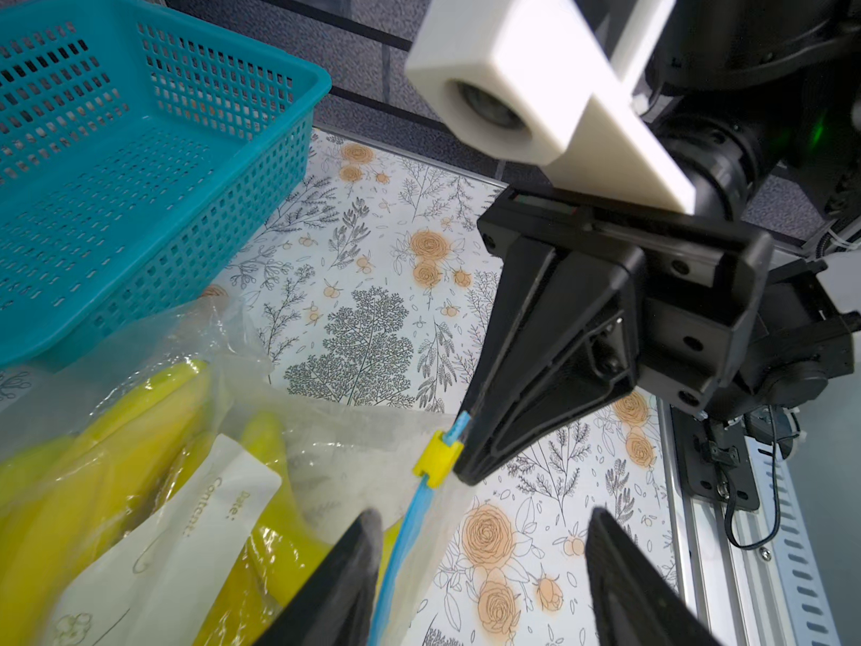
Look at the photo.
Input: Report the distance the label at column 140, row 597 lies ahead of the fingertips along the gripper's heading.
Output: That'd be 2.7 centimetres.
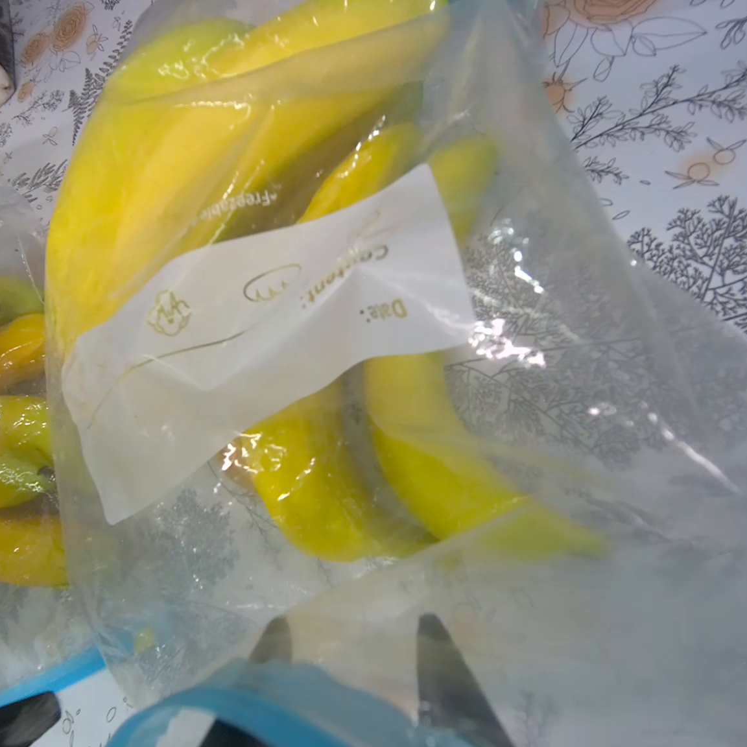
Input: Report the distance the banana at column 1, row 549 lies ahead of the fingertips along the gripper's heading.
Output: That'd be 9.5 centimetres.
